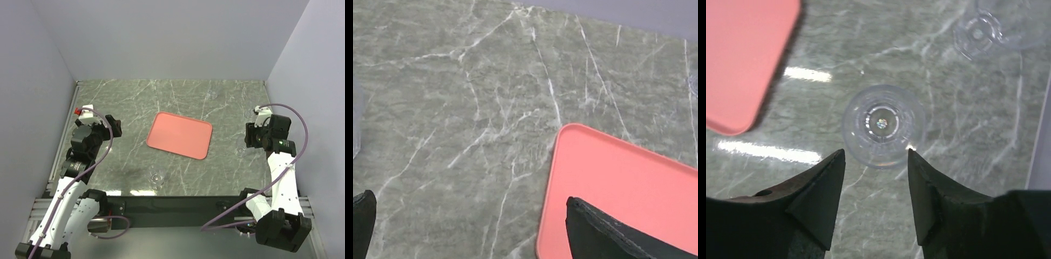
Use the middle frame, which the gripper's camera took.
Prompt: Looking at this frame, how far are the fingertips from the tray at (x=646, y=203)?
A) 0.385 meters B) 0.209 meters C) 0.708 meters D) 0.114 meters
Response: A) 0.385 meters

